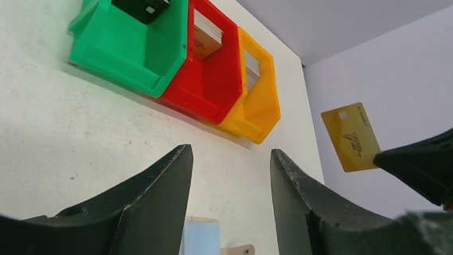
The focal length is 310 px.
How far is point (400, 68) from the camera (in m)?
0.88
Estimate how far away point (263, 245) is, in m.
0.55
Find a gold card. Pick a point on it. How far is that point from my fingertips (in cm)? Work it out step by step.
Where the fingertips would meet: pixel (229, 154), depth ≈ 14.9 cm
Gold card: pixel (351, 135), depth ≈ 36.8 cm
Ahead = object depth − fingertip depth = 36.8 − 14.9 = 21.9 cm
Right of the fingertips ≈ 13.6 cm
Down from the fingertips ≈ 0.4 cm
Straight-line distance = √(ahead² + right² + down²) = √(21.9² + 13.6² + 0.4²) = 25.8 cm
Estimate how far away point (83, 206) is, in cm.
7.8
